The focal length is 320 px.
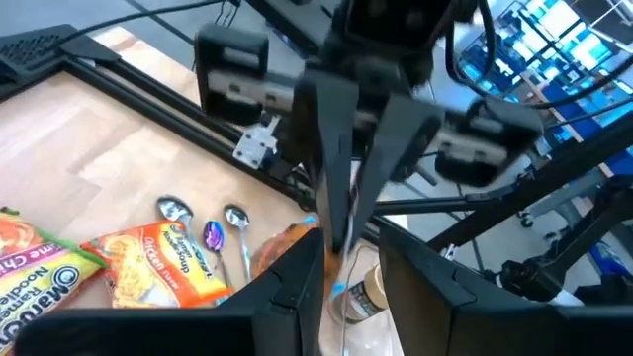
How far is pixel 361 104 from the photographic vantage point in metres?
0.173

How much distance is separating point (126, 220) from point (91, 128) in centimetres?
15.6

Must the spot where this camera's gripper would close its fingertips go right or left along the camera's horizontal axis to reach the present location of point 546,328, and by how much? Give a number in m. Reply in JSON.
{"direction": "right", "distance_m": 0.016}

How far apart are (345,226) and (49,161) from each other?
43.5cm

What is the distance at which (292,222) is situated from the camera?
22.39 inches

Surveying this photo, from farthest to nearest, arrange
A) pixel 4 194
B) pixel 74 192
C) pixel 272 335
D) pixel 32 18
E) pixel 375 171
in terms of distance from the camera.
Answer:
pixel 32 18 > pixel 74 192 > pixel 4 194 > pixel 375 171 > pixel 272 335

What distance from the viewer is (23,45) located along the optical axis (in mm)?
449

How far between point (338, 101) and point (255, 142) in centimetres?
45.8

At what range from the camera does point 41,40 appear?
473 millimetres

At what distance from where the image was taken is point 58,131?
1.391ft

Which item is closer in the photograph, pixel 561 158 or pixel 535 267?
pixel 561 158

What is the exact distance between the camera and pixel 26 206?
352 millimetres

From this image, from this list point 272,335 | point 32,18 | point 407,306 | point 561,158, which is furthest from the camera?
point 32,18

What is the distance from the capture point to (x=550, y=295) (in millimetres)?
671

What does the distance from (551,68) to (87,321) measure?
5.652 metres

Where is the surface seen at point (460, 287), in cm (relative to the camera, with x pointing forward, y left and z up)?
(6.4, -2.8, -2.1)

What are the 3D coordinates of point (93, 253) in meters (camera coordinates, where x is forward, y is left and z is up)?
(0.340, 0.242, -0.077)

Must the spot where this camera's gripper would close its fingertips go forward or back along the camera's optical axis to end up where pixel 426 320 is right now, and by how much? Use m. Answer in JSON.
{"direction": "back", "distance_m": 0.041}

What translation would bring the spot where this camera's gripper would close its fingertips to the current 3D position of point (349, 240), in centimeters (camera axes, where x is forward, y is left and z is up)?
(2.0, -0.2, -0.5)

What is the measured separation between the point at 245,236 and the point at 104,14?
2102 millimetres

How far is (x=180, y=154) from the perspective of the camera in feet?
1.698

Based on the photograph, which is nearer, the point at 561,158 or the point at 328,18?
the point at 561,158

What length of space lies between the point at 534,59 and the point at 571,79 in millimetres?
536

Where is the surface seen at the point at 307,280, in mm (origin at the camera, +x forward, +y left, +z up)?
(69, 3, -21)

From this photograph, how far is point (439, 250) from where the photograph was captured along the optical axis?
2.136ft

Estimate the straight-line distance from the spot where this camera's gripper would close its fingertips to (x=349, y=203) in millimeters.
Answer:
34
